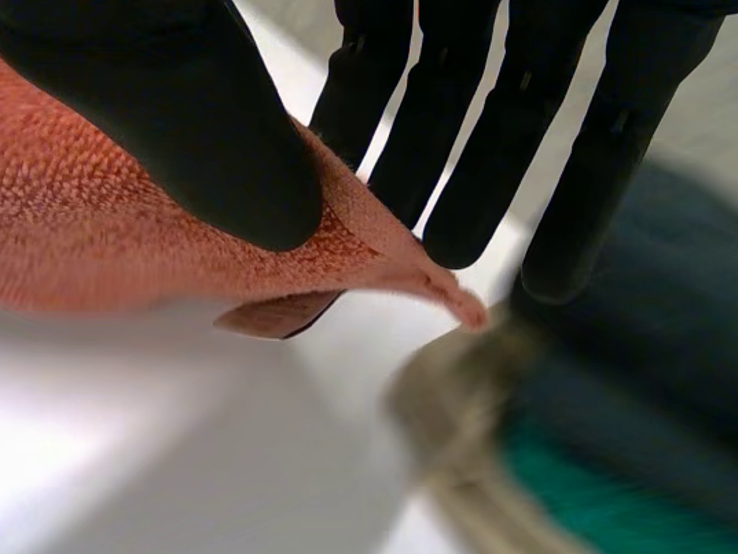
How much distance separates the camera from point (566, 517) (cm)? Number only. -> 21.4
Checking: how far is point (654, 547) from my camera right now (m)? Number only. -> 0.204
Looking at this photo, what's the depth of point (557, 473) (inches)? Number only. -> 8.5
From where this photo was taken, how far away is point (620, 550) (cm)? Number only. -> 20.7
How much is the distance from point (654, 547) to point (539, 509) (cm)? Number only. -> 4.4
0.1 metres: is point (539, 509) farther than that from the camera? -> Yes
